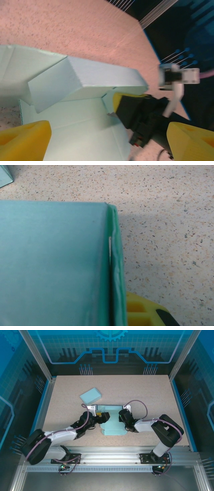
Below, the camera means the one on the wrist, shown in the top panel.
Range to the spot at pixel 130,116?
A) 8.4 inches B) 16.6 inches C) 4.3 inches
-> A
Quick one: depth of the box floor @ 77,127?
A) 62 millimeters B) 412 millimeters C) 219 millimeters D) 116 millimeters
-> C
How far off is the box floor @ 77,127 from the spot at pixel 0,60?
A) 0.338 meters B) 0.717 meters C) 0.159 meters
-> C
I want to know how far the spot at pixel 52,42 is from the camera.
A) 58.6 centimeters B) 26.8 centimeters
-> B
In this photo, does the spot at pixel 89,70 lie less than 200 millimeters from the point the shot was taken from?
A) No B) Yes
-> B
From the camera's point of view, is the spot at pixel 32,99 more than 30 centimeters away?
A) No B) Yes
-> A
